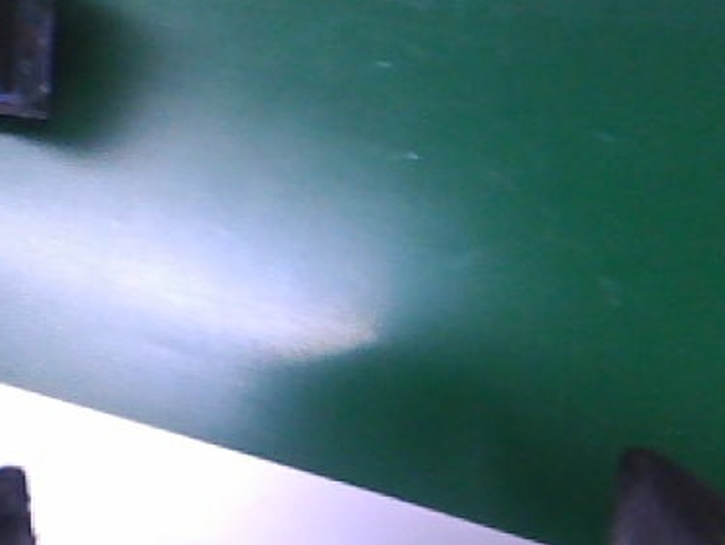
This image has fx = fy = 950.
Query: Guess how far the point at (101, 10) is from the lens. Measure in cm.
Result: 23.4
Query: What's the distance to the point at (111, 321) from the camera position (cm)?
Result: 22.8
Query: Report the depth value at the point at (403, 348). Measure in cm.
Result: 22.9
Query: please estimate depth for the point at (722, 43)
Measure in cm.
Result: 23.7
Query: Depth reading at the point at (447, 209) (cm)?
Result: 23.2
